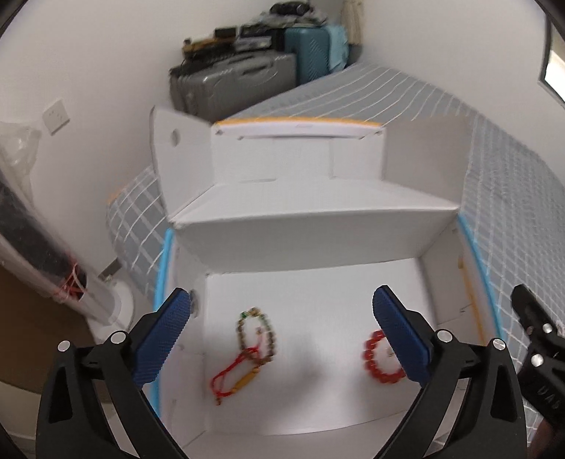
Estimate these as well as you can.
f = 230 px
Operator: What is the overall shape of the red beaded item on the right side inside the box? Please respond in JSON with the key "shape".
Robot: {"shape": "ring"}
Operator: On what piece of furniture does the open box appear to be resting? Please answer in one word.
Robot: Bed
Operator: The spot at pixel [152, 215] or the spot at pixel [318, 240]: which one is farther away from the camera? Return JSON.
Robot: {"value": "spot at pixel [152, 215]"}
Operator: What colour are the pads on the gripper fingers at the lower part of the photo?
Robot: Dark blue
Operator: Is the spot at pixel [145, 324] further away from the camera than the spot at pixel [186, 363]? Return JSON.
Robot: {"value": false}
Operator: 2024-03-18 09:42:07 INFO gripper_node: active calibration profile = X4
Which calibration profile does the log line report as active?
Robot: Profile X4
Operator: Which is the more distant of the open white cardboard box @ [319, 278] and the box lid @ [297, 160]? Return JSON.
Robot: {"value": "box lid"}
